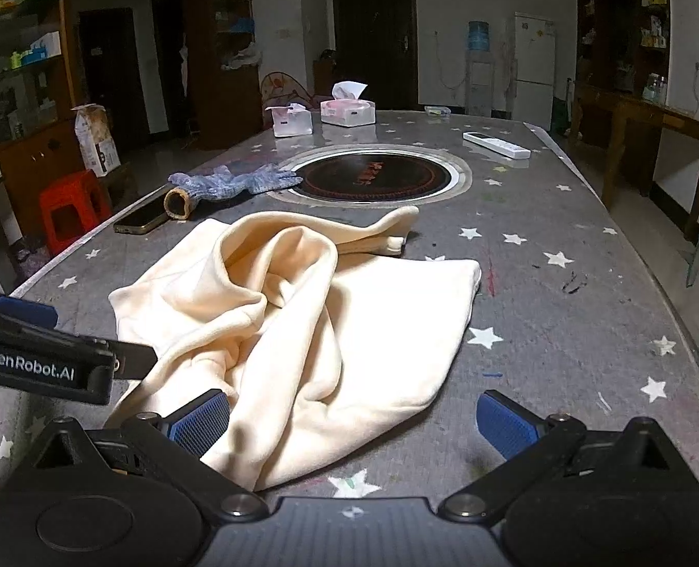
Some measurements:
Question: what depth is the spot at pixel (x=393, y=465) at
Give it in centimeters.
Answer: It's roughly 18 cm from the lens.

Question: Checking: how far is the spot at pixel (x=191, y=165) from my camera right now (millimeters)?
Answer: It's roughly 3246 mm from the lens.

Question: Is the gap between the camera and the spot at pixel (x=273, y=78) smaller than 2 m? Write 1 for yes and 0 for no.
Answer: 0

